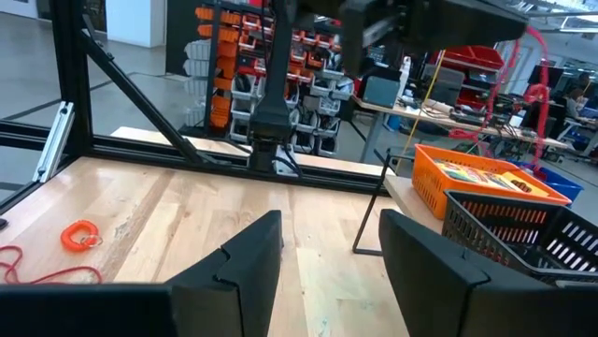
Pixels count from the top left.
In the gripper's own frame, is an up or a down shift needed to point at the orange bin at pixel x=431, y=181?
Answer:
Down.
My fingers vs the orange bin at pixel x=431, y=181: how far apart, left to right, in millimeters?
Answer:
148mm to the right.
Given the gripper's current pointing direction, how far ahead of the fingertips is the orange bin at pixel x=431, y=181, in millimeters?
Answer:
244mm.
